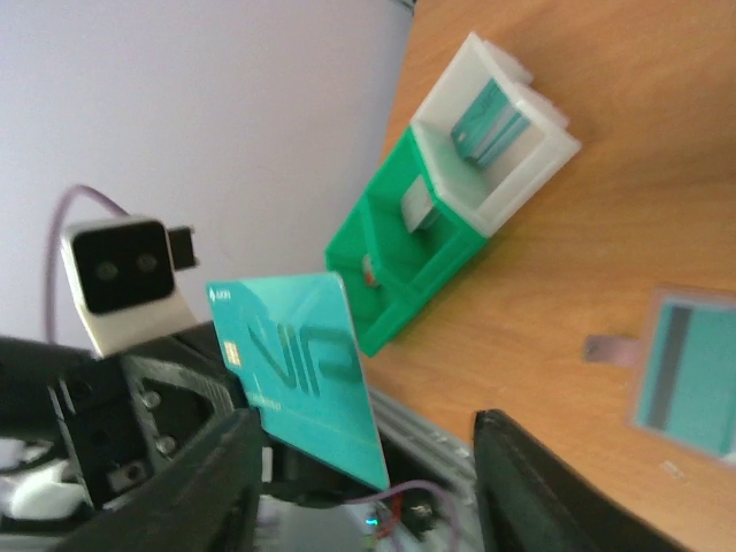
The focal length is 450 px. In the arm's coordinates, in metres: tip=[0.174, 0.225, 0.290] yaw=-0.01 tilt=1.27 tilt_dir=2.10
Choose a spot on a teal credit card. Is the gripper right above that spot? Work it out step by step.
Teal credit card: at (284, 327)
Going straight down, the gripper lands: right of the picture
Offset right in the picture ≈ -0.027 m
Offset up in the picture ≈ 0.031 m
Picture right, in the arm's axes = (cos(yaw), sin(yaw)) = (cos(-0.01), sin(-0.01)) = (1.000, -0.010)
Picture up, in the arm's axes = (-sin(yaw), cos(yaw)) = (0.010, 1.000)
Move = offset right · picture right + offset up · picture up = -0.027 · (1.000, -0.010) + 0.031 · (0.010, 1.000) = (-0.027, 0.031) m
Target = tip + move = (0.174, 0.225) + (-0.027, 0.031) = (0.147, 0.256) m
Distance to move = √((-0.027)² + 0.031²) = 0.041 m
Lined up (within 0.02 m)? 0.041 ≥ 0.02, so no
